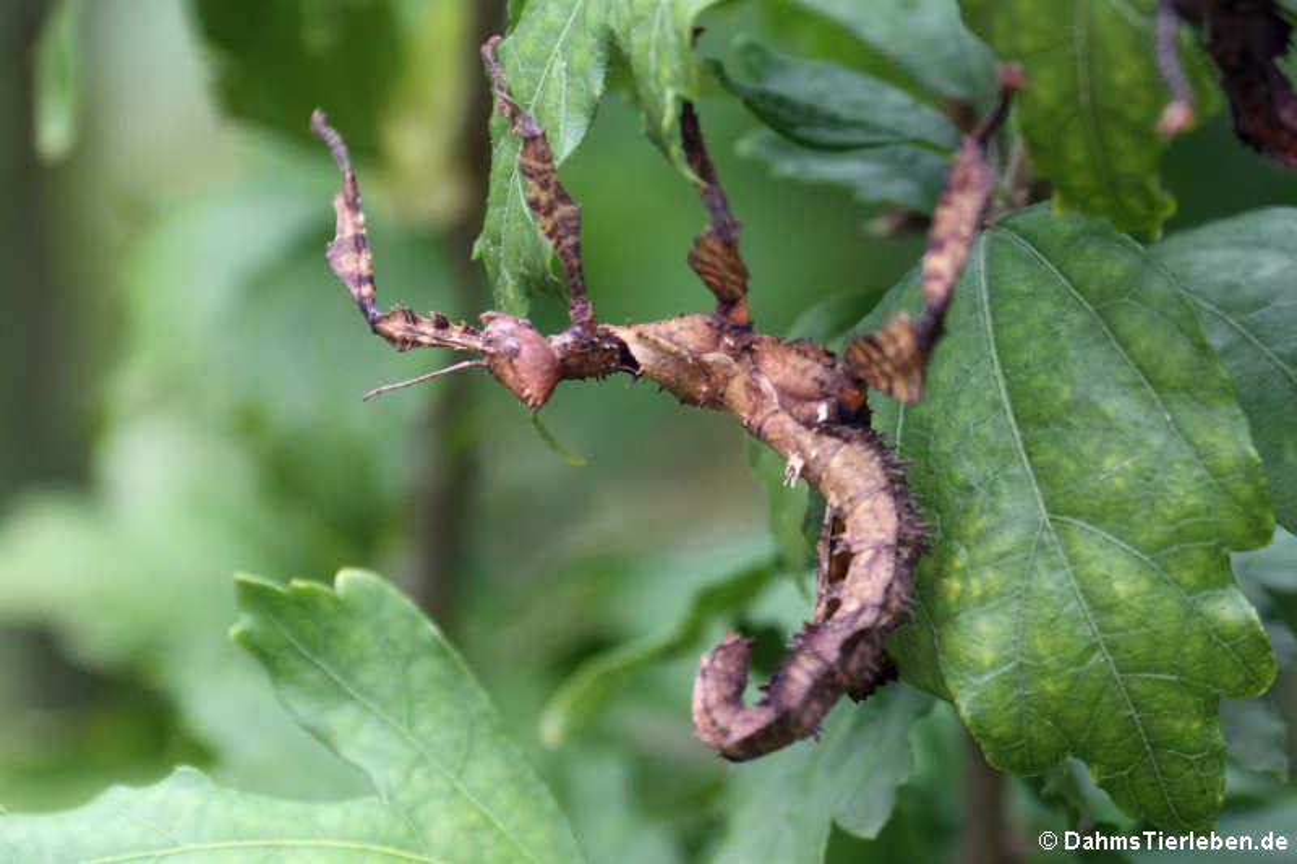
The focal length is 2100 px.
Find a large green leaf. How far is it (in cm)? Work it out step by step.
Pixel: (1085, 519)
Edges: (1036, 208), (1129, 811)
Apparent size = √((1129 − 1036)² + (811 − 208)²) = 610 px
Physical size ≈ 7.0 cm
Depth = focal length × physical size ÷ apparent size = 2100 × 7.0 ÷ 610 = 24.1 cm
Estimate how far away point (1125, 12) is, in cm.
21.9
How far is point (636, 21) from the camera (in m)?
0.238
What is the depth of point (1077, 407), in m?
0.244
